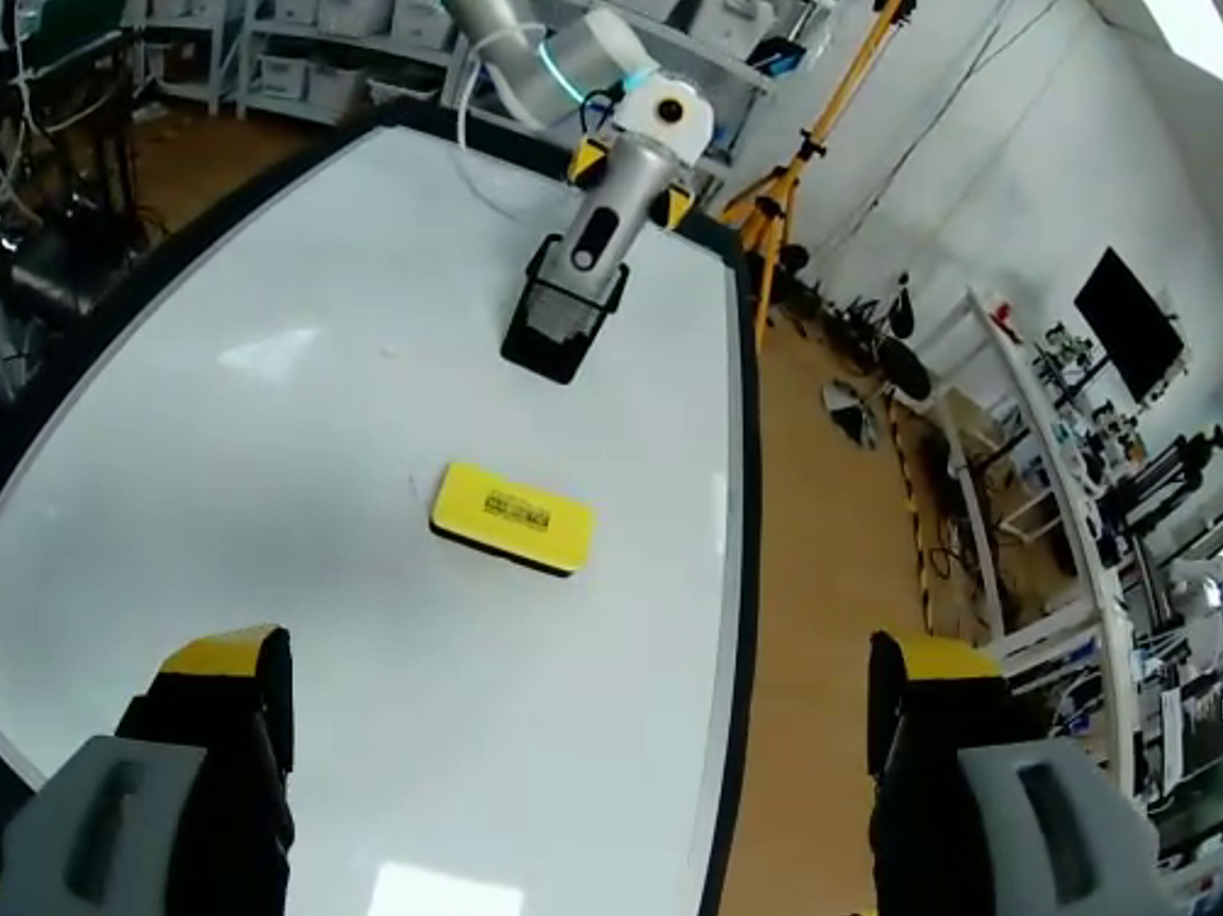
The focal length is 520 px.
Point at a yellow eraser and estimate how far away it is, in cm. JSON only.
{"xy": [510, 520], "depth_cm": 34.0}
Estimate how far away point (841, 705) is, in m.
1.22
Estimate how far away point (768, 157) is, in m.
2.14
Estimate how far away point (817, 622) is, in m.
1.37
